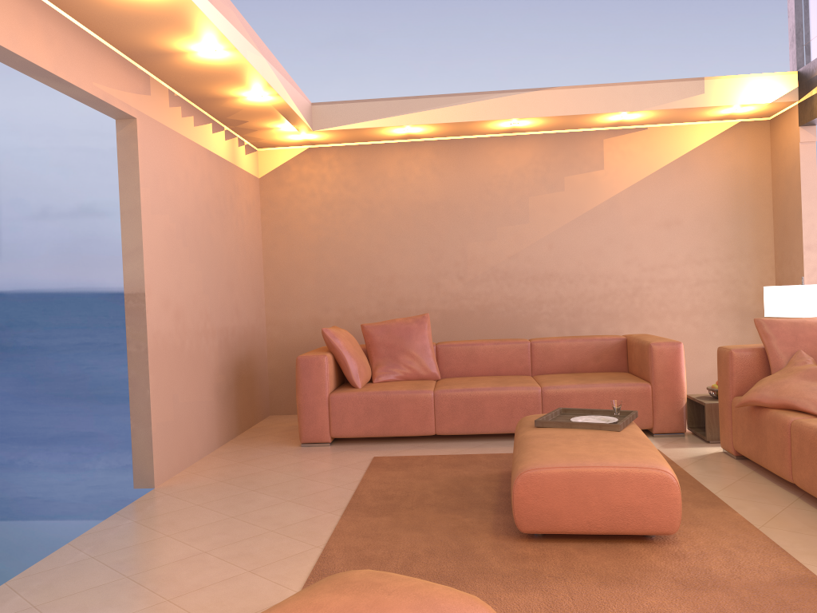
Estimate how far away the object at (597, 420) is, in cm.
367.4
